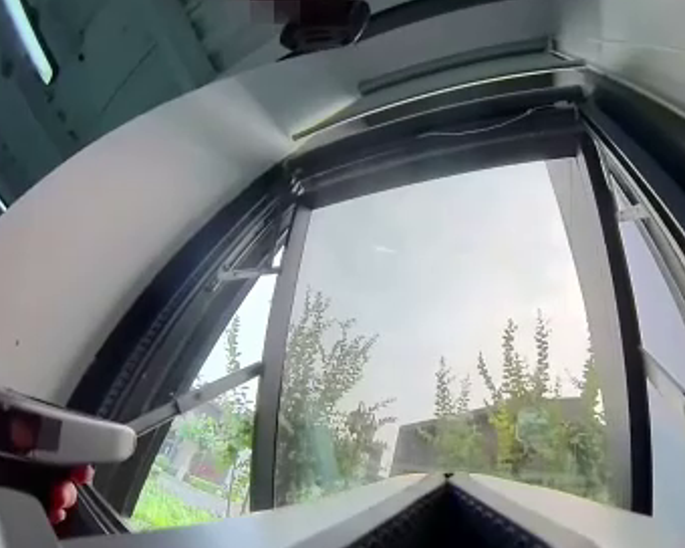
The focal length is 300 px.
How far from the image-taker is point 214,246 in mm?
591

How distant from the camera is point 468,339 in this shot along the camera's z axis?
1.477 feet

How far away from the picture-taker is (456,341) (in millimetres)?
461

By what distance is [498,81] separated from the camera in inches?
22.06

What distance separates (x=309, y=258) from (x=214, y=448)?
44.8 cm

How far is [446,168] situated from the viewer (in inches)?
24.08

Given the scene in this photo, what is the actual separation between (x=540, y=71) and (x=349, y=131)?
445 millimetres

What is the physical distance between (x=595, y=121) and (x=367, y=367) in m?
0.55

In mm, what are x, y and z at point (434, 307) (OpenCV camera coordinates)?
(156, 56, 512)

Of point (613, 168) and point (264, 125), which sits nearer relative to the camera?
point (613, 168)

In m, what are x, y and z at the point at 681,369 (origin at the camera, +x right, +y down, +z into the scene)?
(0.324, 0.084, 0.168)

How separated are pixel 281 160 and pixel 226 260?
34.5cm

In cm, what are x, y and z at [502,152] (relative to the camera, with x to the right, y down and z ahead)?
(29.5, -25.2, 53.4)

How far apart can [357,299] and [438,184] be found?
299mm

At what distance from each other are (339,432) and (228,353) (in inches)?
10.45

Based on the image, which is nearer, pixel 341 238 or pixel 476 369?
pixel 476 369

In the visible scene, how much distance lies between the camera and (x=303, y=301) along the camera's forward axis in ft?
2.30

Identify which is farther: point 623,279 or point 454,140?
point 454,140

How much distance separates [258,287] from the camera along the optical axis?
69.9cm

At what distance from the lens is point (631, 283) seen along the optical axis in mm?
302

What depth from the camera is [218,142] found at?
2.167ft

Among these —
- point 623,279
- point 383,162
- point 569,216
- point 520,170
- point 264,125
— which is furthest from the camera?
point 264,125

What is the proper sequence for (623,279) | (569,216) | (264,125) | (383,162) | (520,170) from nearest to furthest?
(623,279), (569,216), (520,170), (383,162), (264,125)
